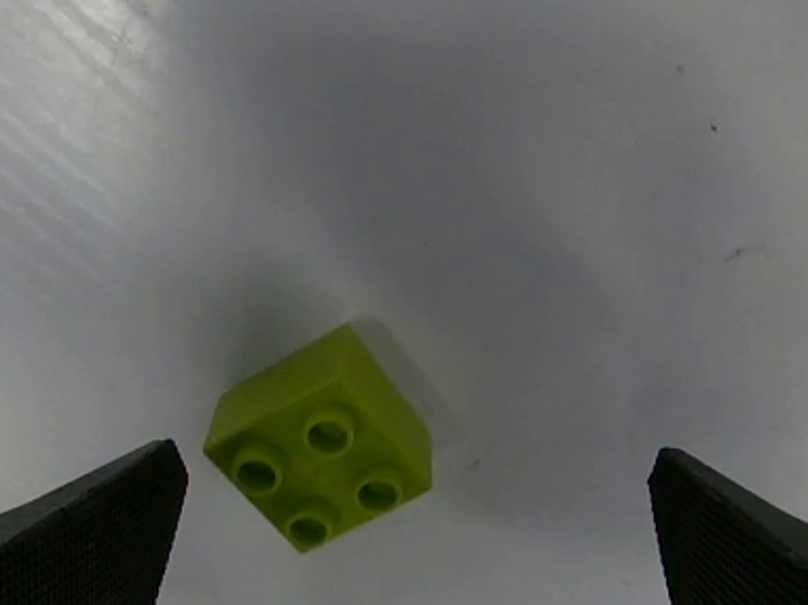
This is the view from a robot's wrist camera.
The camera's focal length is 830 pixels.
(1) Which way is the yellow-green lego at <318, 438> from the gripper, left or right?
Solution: left
